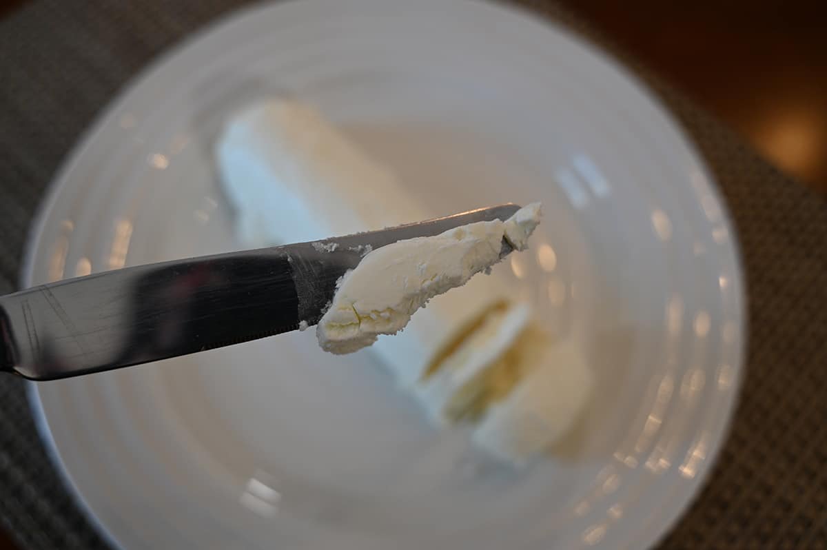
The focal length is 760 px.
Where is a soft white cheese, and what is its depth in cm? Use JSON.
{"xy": [364, 197], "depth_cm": 19.2}
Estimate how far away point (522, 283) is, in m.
0.212
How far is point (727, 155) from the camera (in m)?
0.236
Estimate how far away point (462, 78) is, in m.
0.225
